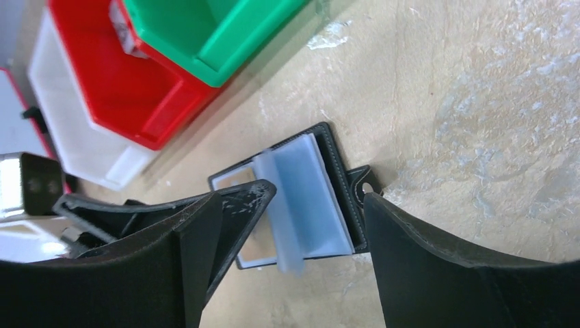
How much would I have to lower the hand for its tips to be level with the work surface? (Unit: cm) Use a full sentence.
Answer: To bring its tips level with the work surface, the hand must descend 8.5 centimetres.
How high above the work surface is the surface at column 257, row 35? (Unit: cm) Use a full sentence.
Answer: Relative to the work surface, the height of the surface at column 257, row 35 is 3.3 centimetres.
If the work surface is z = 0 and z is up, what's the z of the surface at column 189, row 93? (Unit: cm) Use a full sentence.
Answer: Measured up from the work surface, the surface at column 189, row 93 is at 3.9 centimetres.
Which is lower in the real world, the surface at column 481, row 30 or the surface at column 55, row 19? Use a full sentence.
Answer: The one that's lower is the surface at column 481, row 30.
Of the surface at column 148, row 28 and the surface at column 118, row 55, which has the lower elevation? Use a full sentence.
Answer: The one that's lower is the surface at column 118, row 55.
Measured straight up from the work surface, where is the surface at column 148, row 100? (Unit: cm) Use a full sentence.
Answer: Relative to the work surface, the height of the surface at column 148, row 100 is 2.6 centimetres.
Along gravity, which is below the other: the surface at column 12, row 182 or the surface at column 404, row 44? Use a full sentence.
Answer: Of the surface at column 12, row 182 and the surface at column 404, row 44, the surface at column 404, row 44 is lower.
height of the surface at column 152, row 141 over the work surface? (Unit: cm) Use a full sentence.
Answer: Measured up from the work surface, the surface at column 152, row 141 is at 3.9 centimetres.
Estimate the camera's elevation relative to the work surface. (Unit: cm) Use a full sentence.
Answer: The lens's height over the work surface is 20.1 centimetres.
